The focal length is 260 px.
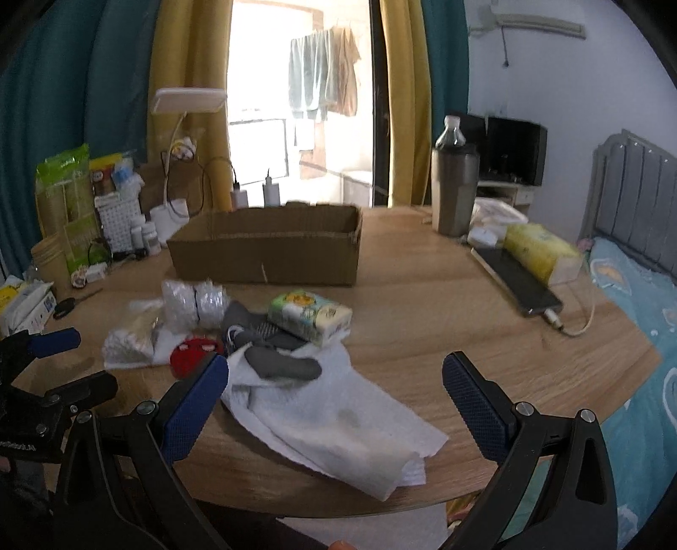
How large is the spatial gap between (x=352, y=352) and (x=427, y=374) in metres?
0.069

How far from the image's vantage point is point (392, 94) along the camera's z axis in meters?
0.867

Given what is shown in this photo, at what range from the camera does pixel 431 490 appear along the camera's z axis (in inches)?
4.39

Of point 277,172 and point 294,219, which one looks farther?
point 277,172

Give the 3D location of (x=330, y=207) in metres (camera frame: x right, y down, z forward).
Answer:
(-0.006, -0.105, 0.383)

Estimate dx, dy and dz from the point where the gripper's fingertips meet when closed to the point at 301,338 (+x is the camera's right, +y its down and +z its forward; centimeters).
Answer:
(-3.0, 1.8, 9.7)

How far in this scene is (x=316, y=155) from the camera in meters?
1.792

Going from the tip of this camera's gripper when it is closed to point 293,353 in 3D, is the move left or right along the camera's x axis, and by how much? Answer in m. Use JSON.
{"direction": "left", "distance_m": 0.035}

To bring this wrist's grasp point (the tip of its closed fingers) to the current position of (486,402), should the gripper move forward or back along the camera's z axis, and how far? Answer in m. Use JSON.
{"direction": "back", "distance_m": 0.062}

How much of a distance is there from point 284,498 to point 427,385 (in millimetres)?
135

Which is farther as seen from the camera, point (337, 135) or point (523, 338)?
point (337, 135)

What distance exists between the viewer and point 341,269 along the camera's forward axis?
0.299m

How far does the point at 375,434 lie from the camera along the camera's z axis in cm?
14.7

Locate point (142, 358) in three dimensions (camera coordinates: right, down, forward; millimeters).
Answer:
(-178, 76, 186)

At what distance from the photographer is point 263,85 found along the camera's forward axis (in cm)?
150.2

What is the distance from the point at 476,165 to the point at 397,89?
748mm

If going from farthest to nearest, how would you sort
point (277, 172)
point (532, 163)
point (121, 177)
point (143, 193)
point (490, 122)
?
1. point (277, 172)
2. point (490, 122)
3. point (532, 163)
4. point (143, 193)
5. point (121, 177)

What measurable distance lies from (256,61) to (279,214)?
1.849 metres

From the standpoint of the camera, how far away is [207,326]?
228mm

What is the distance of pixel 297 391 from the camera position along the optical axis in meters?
0.170

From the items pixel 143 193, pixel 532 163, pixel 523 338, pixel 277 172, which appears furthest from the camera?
pixel 277 172

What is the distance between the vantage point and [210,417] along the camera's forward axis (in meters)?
0.161

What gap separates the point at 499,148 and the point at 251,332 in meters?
1.963

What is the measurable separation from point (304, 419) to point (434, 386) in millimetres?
104

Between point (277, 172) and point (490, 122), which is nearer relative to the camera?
point (490, 122)

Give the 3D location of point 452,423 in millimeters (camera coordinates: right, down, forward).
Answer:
(85, 105, 151)

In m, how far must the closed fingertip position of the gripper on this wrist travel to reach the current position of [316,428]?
0.063
